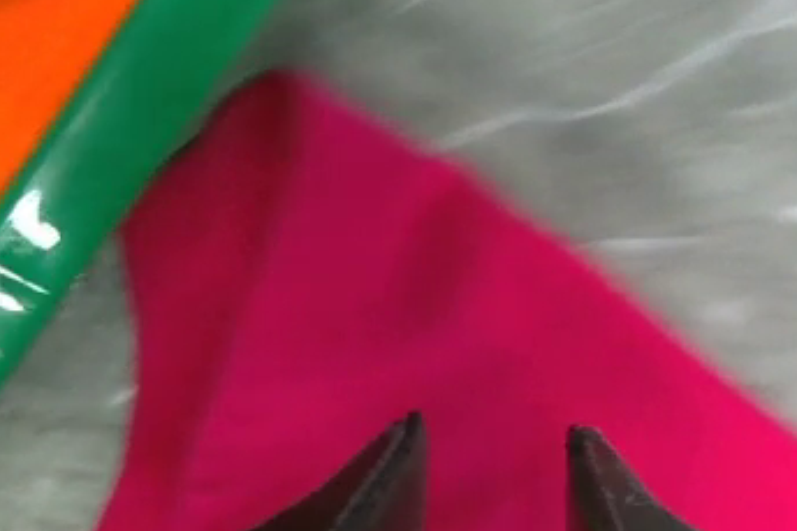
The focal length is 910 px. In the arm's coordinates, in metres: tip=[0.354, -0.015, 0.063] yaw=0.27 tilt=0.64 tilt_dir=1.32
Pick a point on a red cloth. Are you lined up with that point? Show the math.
Red cloth: pixel (334, 284)
Spot straight below the gripper: (424, 349)
Gap right in the picture ≈ -0.018 m
Gap up in the picture ≈ 0.016 m
Picture right, in the arm's axes = (cos(yaw), sin(yaw)) = (cos(0.27), sin(0.27)) = (0.964, 0.267)
Picture up, in the arm's axes = (-sin(yaw), cos(yaw)) = (-0.267, 0.964)
Move = gap right × picture right + gap up × picture up = -0.018 × (0.964, 0.267) + 0.016 × (-0.267, 0.964) = (-0.022, 0.011) m
Goal = tip + move = (0.354, -0.015) + (-0.022, 0.011) = (0.332, -0.004) m
Distance to move = √((-0.022)² + 0.011²) = 0.025 m
Lined up (within 0.02 m)? 0.025 ≥ 0.02, so no
